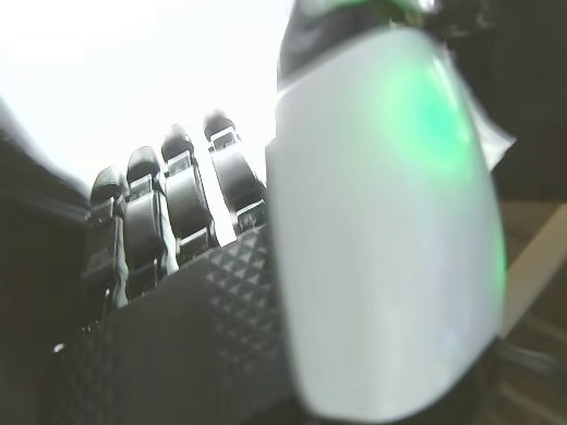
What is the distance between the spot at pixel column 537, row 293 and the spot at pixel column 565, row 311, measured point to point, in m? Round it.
Looks like 0.14 m.
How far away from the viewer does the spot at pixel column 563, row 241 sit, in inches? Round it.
It's 71 in away.
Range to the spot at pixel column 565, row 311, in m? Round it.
Depth: 1.60 m.
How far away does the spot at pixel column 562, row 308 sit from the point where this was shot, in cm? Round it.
It's about 161 cm away.
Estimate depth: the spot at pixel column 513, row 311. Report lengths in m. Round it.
1.68 m or so.
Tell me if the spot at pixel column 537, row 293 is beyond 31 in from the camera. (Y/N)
Y.
